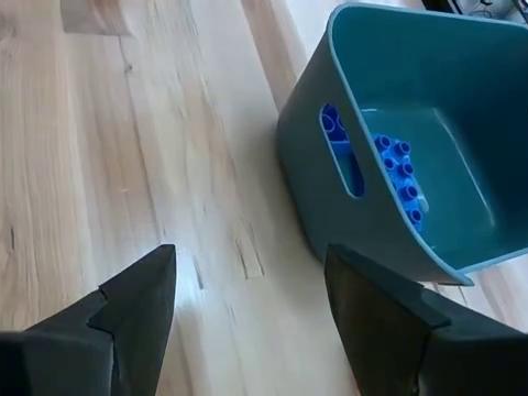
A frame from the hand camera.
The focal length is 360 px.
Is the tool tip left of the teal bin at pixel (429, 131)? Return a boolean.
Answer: true
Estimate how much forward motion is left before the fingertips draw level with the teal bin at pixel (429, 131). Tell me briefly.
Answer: Approximately 20.2 centimeters.
